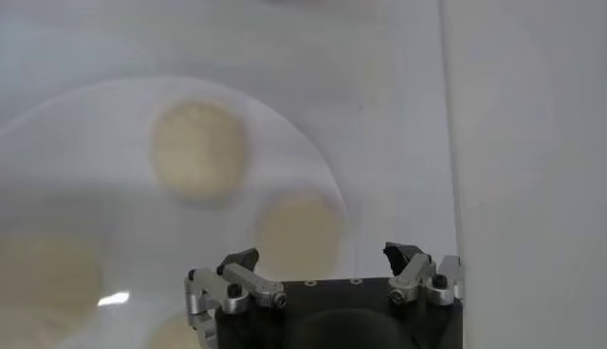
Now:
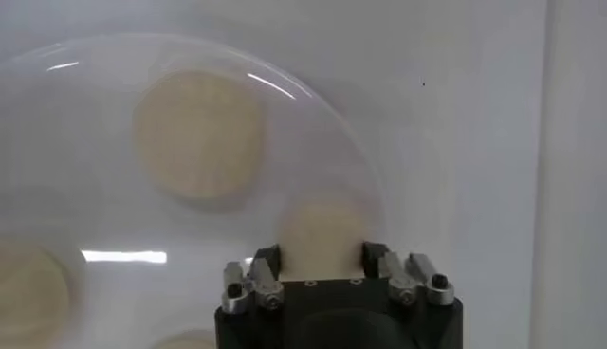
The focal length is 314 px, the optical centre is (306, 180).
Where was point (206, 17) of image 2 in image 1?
[193, 61]
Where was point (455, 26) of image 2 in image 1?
[377, 63]
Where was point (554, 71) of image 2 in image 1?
[451, 94]
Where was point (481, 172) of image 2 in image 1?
[408, 169]
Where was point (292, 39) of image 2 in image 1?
[258, 75]
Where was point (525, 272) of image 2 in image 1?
[451, 246]
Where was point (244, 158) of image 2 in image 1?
[229, 163]
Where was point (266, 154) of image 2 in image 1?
[246, 159]
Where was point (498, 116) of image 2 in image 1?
[415, 127]
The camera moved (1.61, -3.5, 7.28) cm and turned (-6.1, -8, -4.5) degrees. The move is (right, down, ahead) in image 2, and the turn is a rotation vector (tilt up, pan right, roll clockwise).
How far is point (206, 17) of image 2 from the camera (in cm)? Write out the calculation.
Match in image 1: (193, 61)
Lens distortion: small
With the camera's turn undone = (193, 61) rotated by (6.1, 8, 4.5) degrees = (247, 19)
Shift in x = 247 − 206 = 41 px
Pixels from centre = 247 − 306 = -59 px
Depth = (focal length × move right − pixels from centre × move ahead) / shift = (314 × 1.61 − (-59) × 7.28) / 41 = (505.54 − (-429.52)) / 41 = 935.06 / 41 = 22.8 cm
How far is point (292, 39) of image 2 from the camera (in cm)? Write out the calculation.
Match in image 1: (258, 75)
Lens distortion: small
With the camera's turn undone = (258, 75) rotated by (6.1, 8, 4.5) degrees = (311, 36)
Shift in x = 311 − 292 = 19 px
Pixels from centre = 311 − 306 = 5 px
Depth = (focal length × move right − pixels from centre × move ahead) / shift = (314 × 1.61 − 5 × 7.28) / 19 = (505.54 − 36.4) / 19 = 469.14 / 19 = 24.7 cm
